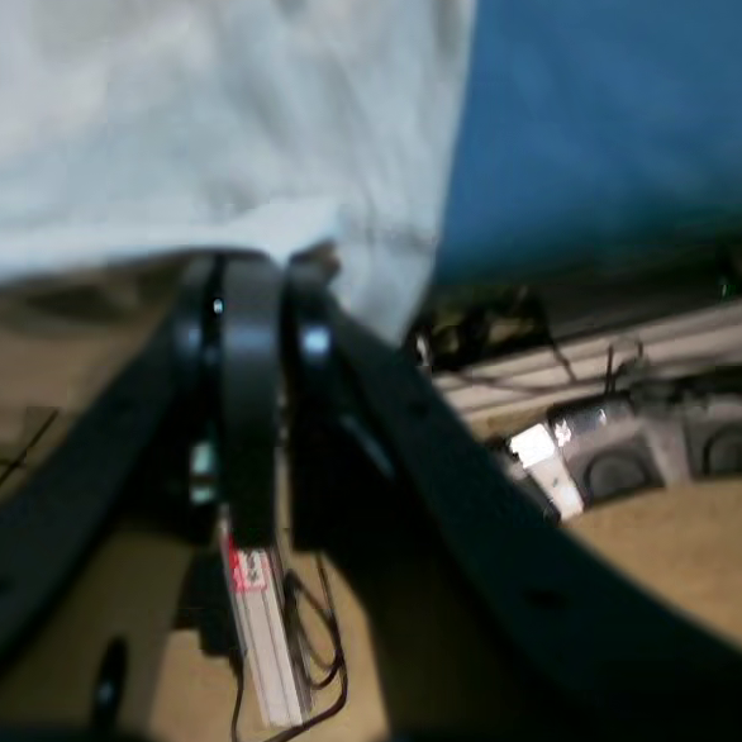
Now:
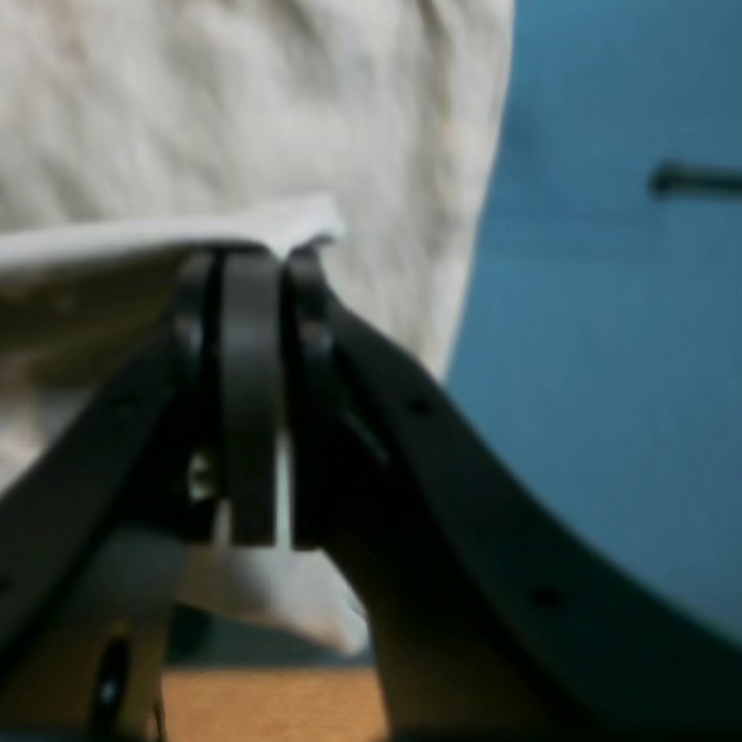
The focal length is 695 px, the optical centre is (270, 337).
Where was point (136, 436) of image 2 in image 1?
on the gripper
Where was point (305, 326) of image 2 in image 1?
on the gripper
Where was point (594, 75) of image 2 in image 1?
out of view
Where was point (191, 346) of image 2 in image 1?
on the gripper
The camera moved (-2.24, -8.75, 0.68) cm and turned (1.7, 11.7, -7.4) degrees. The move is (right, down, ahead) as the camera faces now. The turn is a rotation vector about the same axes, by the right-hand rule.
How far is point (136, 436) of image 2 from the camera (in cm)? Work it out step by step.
Match in image 1: it moves with the camera, so can't triangulate
Estimated depth ≈ 7.8 cm
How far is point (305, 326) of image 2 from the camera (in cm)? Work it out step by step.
Match in image 1: it moves with the camera, so can't triangulate
Estimated depth ≈ 9.4 cm
